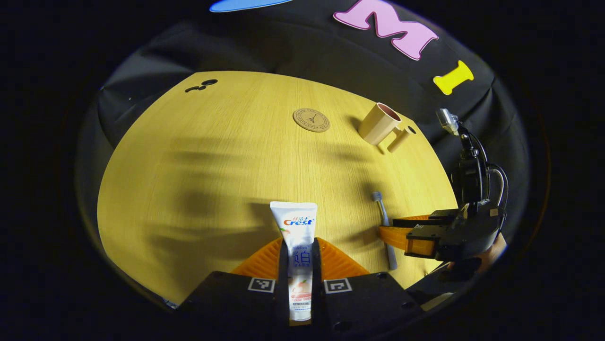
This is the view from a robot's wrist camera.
Question: The cup at (378, 124) is how far from the wooden table at (198, 156)? I need it in cm.
Answer: Close to 37.7 cm.

Question: Is the wooden table at (198, 156) nearer the camera than the point at (343, 139), or is it the reverse?
Answer: The wooden table at (198, 156) is closest.

Question: Checking: how far is the cup at (378, 124) from my camera right now? I need it in cm.
Answer: It's about 30.8 cm away.

Question: The white toothpaste tube at (294, 221) — depth? I need it in cm.
Answer: It's 12.1 cm away.

